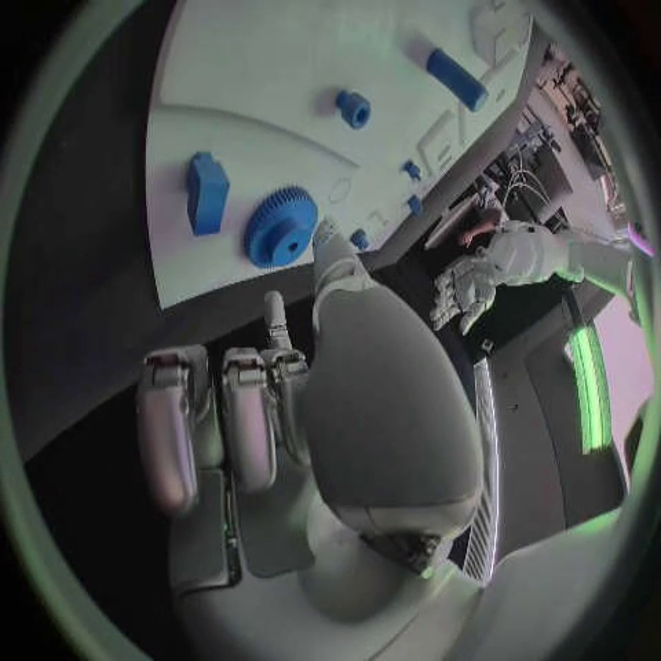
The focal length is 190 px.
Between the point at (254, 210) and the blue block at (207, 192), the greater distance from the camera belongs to the point at (254, 210).
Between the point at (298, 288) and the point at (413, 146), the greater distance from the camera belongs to the point at (298, 288).
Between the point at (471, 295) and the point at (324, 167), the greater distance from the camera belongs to the point at (471, 295).
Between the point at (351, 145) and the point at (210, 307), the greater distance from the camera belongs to the point at (210, 307).
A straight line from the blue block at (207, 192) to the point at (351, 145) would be four inches long.
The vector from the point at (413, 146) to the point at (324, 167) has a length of five inches.
